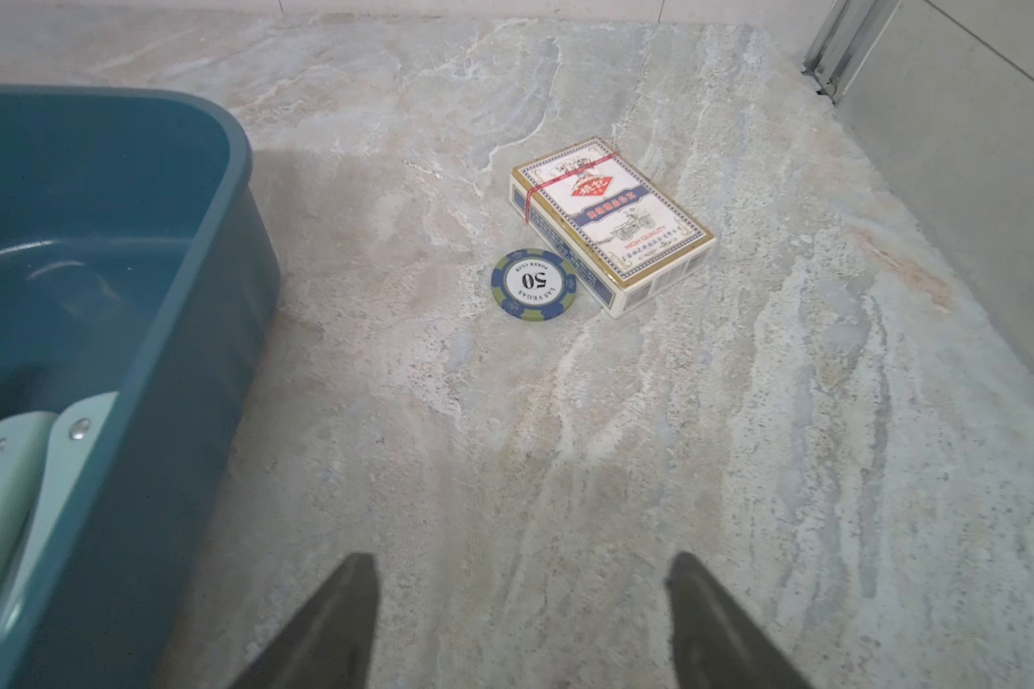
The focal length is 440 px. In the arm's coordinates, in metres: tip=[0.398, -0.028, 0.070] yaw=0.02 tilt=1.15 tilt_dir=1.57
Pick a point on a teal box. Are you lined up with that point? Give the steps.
Teal box: pixel (239, 174)
Where the gripper would land, going straight down: (514, 609)
Offset right in the picture ≈ -0.096 m
Offset up in the picture ≈ 0.105 m
Picture right, in the arm's axes = (cos(yaw), sin(yaw)) = (cos(0.02), sin(0.02)) = (1.000, 0.020)
Picture up, in the arm's axes = (-sin(yaw), cos(yaw)) = (-0.020, 1.000)
Move = offset right × picture right + offset up × picture up = -0.096 × (1.000, 0.020) + 0.105 × (-0.020, 1.000) = (-0.098, 0.103) m
Goal = tip + move = (0.398, -0.028) + (-0.098, 0.103) = (0.300, 0.075) m
Distance to move = √((-0.098)² + 0.103²) = 0.142 m
Lined up (within 0.02 m)? 0.142 ≥ 0.02, so no
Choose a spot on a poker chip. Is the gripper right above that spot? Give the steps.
Poker chip: pixel (534, 283)
Where the gripper would land, going straight down: (514, 609)
Offset right in the picture ≈ 0.007 m
Offset up in the picture ≈ 0.121 m
Picture right, in the arm's axes = (cos(yaw), sin(yaw)) = (cos(0.02), sin(0.02)) = (1.000, 0.020)
Picture up, in the arm's axes = (-sin(yaw), cos(yaw)) = (-0.020, 1.000)
Move = offset right × picture right + offset up × picture up = 0.007 × (1.000, 0.020) + 0.121 × (-0.020, 1.000) = (0.005, 0.121) m
Goal = tip + move = (0.398, -0.028) + (0.005, 0.121) = (0.403, 0.093) m
Distance to move = √(0.005² + 0.121²) = 0.121 m
Lined up (within 0.02 m)? 0.121 ≥ 0.02, so no
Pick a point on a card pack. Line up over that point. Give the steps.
Card pack: pixel (612, 223)
Where the gripper would land, going straight down: (514, 609)
Offset right in the picture ≈ 0.043 m
Offset up in the picture ≈ 0.142 m
Picture right, in the arm's axes = (cos(yaw), sin(yaw)) = (cos(0.02), sin(0.02)) = (1.000, 0.020)
Picture up, in the arm's axes = (-sin(yaw), cos(yaw)) = (-0.020, 1.000)
Move = offset right × picture right + offset up × picture up = 0.043 × (1.000, 0.020) + 0.142 × (-0.020, 1.000) = (0.040, 0.143) m
Goal = tip + move = (0.398, -0.028) + (0.040, 0.143) = (0.438, 0.115) m
Distance to move = √(0.040² + 0.143²) = 0.148 m
Lined up before the move (within 0.02 m)? 0.148 ≥ 0.02, so no
